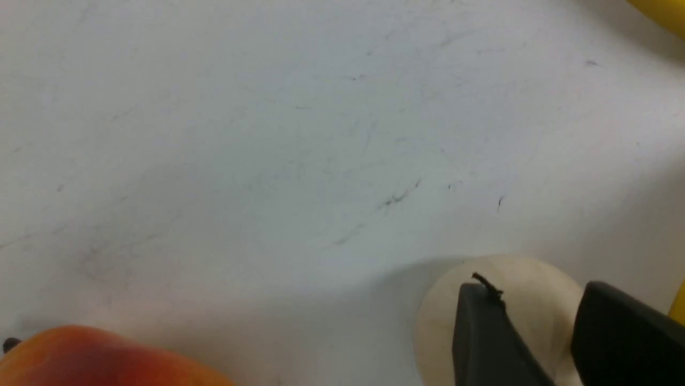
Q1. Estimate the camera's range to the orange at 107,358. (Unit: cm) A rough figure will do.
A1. 12 centimeters.

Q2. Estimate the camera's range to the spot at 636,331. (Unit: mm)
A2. 94 millimeters.

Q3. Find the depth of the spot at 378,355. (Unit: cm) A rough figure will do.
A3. 16 centimeters.

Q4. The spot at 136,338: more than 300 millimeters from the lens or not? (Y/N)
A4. N.

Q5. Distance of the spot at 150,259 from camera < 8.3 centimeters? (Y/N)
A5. N.

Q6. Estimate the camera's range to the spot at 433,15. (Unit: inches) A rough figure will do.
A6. 6 inches.

